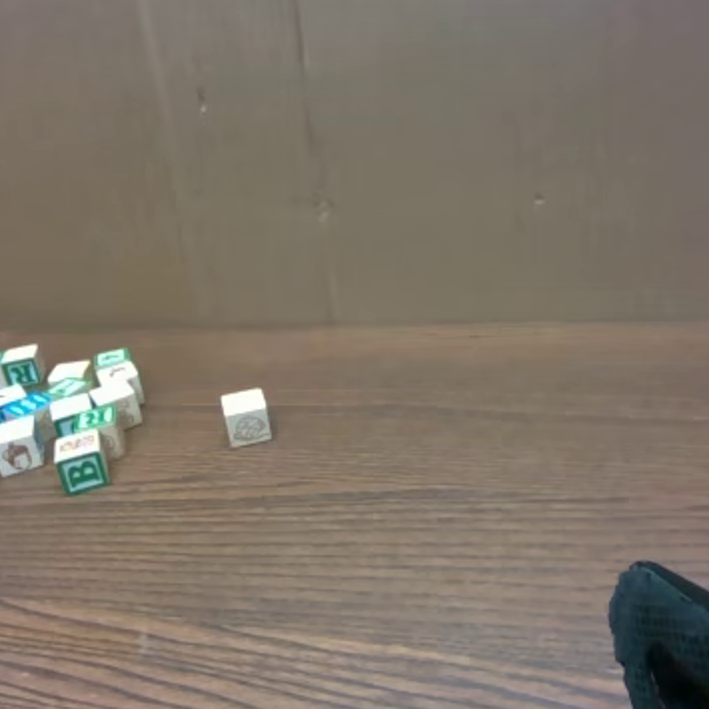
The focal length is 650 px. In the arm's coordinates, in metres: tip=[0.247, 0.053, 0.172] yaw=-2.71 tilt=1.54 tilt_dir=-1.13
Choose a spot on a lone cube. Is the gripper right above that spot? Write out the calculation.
Lone cube: pixel (250, 416)
Where the gripper would land: below the picture
Gap right in the picture ~ -0.061 m
Gap up in the picture ~ 0.326 m
Picture right, in the arm's axes = (cos(yaw), sin(yaw)) = (cos(-2.71), sin(-2.71)) = (-0.908, -0.418)
Picture up, in the arm's axes = (-sin(yaw), cos(yaw)) = (0.418, -0.908)
Move = gap right * picture right + gap up * picture up = -0.061 * (-0.908, -0.418) + 0.326 * (0.418, -0.908) = (0.192, -0.271) m
Goal = tip + move = (0.247, 0.053) + (0.192, -0.271) = (0.439, -0.218) m
Distance to move = sqrt(0.192**2 + (-0.271)**2) = 0.332 m
Lined up (within 0.02 m)? 0.332 >= 0.02, so no
